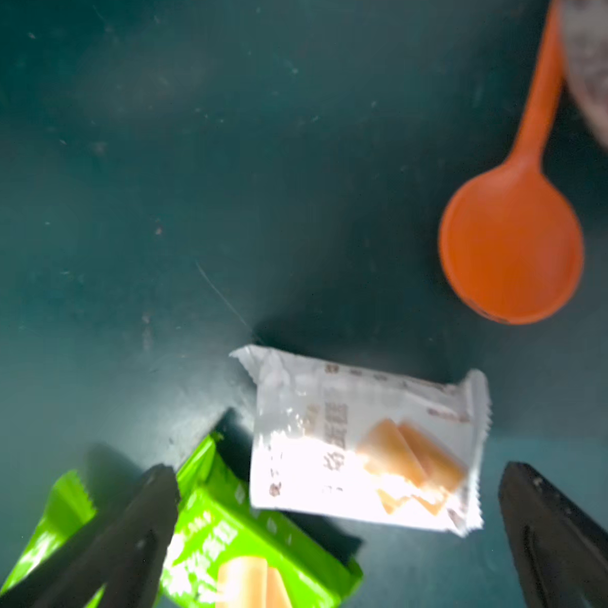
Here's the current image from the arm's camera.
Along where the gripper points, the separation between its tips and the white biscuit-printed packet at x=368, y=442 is 0.016 m.
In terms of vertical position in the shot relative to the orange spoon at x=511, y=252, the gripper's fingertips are further down.
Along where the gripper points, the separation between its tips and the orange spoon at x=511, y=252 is 0.041 m.
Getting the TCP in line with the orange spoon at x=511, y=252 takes 0.057 m to the right and 0.050 m up.
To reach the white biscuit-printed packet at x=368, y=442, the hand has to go right.
